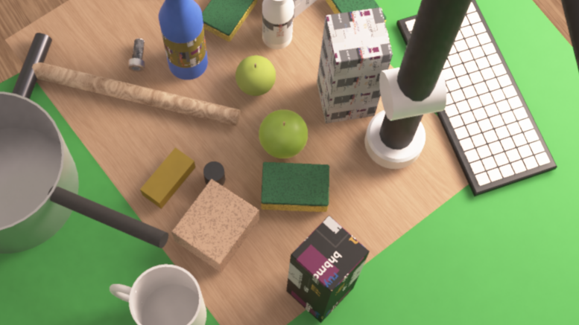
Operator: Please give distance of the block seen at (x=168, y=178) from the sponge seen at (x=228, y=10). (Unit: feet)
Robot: 1 foot
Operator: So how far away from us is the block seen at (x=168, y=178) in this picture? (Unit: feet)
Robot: 4 feet
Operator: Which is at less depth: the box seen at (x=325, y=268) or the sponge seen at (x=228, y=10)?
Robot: The box
